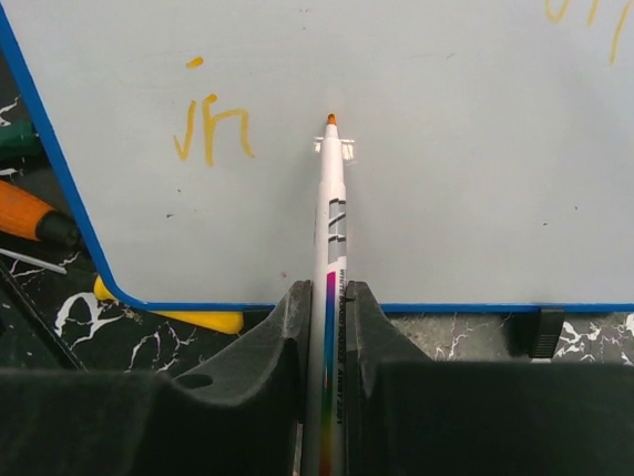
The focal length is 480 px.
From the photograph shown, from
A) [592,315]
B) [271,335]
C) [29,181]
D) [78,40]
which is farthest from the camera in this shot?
[29,181]

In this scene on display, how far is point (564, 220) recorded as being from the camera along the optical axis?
20.9 centimetres

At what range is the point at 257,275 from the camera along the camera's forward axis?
239mm

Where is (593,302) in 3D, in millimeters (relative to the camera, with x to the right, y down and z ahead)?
(146, 34, 242)

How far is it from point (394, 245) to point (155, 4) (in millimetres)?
135

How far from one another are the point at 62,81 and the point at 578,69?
185mm

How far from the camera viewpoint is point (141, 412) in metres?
0.033

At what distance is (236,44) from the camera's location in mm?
167

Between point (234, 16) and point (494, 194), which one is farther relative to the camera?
point (494, 194)

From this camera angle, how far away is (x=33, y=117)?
0.186 m

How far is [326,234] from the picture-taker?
139mm

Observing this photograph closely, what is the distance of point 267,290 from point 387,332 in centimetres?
15.2

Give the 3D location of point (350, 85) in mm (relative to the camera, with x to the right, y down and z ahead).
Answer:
(12, -55, 174)

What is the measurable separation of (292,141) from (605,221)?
0.145 metres

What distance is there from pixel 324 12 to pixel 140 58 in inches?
2.60

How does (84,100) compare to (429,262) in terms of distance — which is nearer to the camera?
(84,100)

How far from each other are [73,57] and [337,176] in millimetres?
103

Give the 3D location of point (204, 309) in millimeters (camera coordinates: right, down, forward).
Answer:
(-58, 37, 255)

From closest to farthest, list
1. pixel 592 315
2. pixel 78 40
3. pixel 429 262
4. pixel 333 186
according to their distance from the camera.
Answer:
pixel 333 186, pixel 78 40, pixel 429 262, pixel 592 315

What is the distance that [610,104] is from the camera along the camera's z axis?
172 mm

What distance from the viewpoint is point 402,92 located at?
175 millimetres

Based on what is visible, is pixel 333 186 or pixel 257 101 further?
pixel 257 101

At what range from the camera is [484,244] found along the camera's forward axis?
0.723 ft
